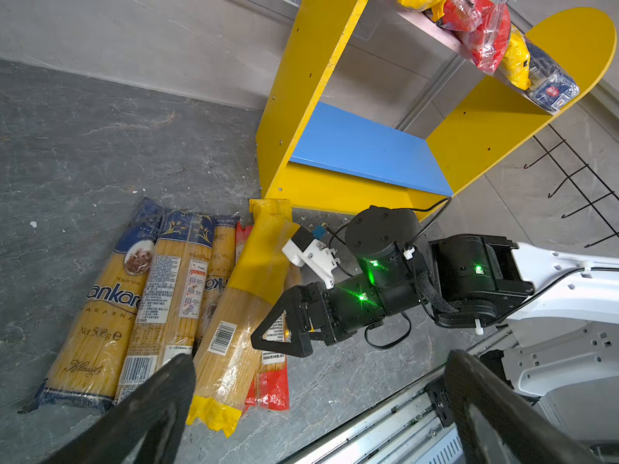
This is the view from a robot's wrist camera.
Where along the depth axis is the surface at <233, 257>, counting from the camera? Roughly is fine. about 18 inches
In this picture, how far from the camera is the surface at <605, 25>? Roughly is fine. about 17 inches
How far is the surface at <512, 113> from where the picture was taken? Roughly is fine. about 22 inches
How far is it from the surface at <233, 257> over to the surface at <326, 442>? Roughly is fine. about 12 inches
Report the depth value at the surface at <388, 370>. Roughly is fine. about 20 inches
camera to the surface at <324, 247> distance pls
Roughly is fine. about 14 inches
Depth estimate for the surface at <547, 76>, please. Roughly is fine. about 14 inches
